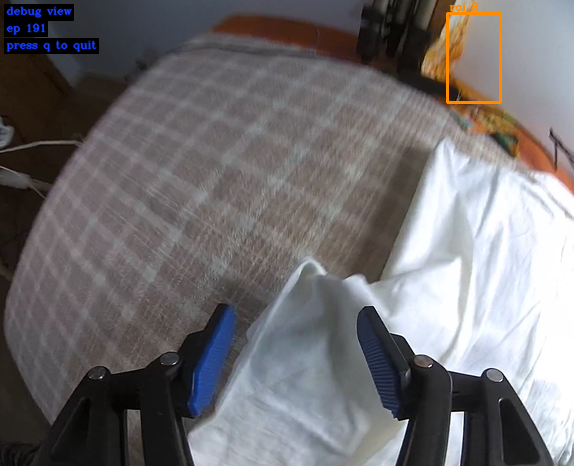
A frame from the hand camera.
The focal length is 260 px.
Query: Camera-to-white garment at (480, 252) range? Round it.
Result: 7 inches.
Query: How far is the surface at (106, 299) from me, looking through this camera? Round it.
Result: 7 inches.
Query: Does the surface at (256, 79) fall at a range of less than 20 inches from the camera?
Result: Yes.
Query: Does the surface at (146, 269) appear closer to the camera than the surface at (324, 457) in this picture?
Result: No.
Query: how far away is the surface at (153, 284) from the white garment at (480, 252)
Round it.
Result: 11 inches.
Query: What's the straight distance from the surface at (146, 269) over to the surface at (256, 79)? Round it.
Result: 9 inches.
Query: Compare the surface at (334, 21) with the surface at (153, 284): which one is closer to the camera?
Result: The surface at (153, 284).
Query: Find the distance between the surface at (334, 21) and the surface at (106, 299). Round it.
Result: 18 inches.
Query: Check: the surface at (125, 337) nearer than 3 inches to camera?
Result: No.
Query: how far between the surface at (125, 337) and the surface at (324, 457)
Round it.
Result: 7 inches.
